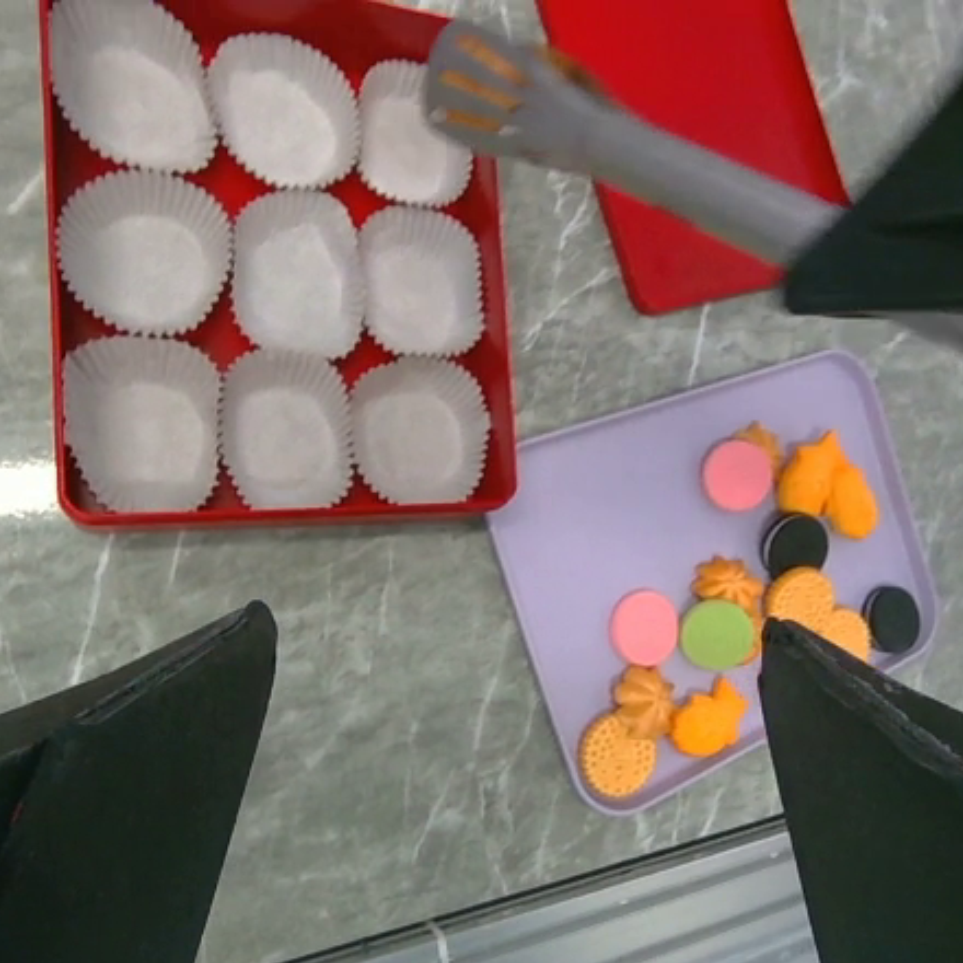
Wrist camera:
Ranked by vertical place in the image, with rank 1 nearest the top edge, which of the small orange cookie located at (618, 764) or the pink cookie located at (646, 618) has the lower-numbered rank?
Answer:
the pink cookie
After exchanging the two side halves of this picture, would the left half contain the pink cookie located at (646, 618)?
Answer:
yes
